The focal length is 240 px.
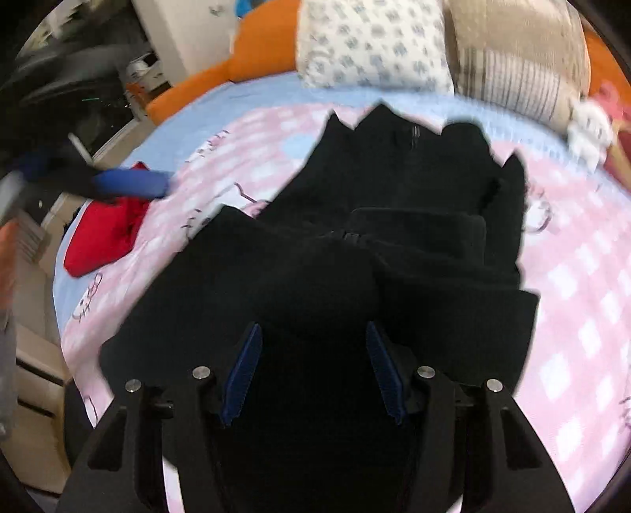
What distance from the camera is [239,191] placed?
0.320 m

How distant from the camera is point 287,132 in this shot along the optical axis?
0.389 meters

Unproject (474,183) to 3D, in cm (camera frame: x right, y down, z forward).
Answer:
(17.2, -8.6, 21.6)

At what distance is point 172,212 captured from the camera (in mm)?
342

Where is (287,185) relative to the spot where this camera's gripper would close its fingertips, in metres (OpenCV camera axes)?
(-0.033, -0.119, 0.124)

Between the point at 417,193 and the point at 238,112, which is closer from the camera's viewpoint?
the point at 417,193

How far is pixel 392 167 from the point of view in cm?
24.5

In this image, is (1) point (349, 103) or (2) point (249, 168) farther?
(1) point (349, 103)

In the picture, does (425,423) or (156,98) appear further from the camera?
(156,98)

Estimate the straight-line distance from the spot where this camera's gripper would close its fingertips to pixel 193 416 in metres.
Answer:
0.086

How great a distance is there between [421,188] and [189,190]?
1.172 feet

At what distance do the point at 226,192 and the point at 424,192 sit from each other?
26.3 cm

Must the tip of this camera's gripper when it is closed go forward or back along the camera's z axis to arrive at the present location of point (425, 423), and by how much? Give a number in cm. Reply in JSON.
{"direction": "back", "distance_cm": 8.0}

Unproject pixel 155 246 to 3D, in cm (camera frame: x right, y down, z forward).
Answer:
(-24.2, -2.3, 30.5)

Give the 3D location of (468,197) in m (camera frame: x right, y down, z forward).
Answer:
(0.155, -0.066, 0.208)

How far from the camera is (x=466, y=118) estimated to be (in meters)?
0.346

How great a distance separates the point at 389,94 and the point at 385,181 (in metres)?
0.367

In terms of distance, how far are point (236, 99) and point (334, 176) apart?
25.04 inches

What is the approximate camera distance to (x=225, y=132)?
466 mm

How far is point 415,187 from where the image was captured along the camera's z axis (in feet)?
0.739

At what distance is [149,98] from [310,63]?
163.0 centimetres

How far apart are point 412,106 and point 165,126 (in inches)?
33.34

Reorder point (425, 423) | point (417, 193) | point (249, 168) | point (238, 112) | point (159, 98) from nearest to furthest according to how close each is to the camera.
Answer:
1. point (425, 423)
2. point (417, 193)
3. point (249, 168)
4. point (238, 112)
5. point (159, 98)

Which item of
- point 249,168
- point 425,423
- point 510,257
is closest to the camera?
point 425,423

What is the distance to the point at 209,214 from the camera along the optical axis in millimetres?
307

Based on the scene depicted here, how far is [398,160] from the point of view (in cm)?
24.8

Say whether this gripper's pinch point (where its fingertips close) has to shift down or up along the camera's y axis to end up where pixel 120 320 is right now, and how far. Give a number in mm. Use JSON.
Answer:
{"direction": "down", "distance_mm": 42}
